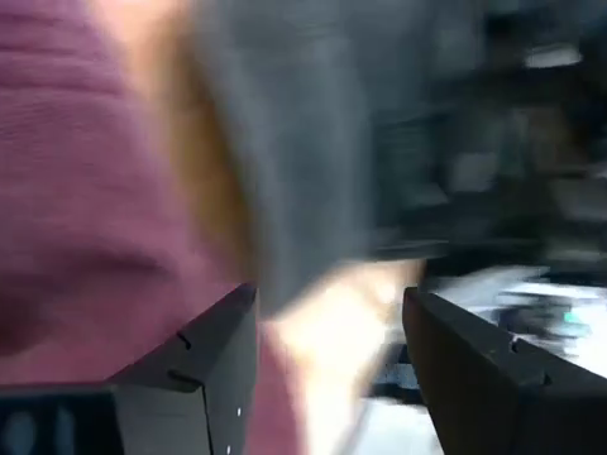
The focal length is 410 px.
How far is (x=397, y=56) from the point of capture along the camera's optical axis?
226 mm

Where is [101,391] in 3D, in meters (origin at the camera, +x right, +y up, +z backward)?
(-0.017, -0.014, -0.034)

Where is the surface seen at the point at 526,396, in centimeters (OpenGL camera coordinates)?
(3.3, -2.5, -6.0)

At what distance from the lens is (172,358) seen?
0.065 metres

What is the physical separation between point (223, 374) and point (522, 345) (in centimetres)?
5.3

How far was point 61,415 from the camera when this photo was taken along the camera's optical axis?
0.113 feet

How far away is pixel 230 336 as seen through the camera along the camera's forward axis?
7.3 cm

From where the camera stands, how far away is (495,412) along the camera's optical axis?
2.65 inches

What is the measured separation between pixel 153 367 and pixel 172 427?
0.017m

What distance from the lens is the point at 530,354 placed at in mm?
70

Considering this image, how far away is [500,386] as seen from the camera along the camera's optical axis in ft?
0.216

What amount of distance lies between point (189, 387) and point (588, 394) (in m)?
0.054

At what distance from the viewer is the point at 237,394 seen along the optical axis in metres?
0.079
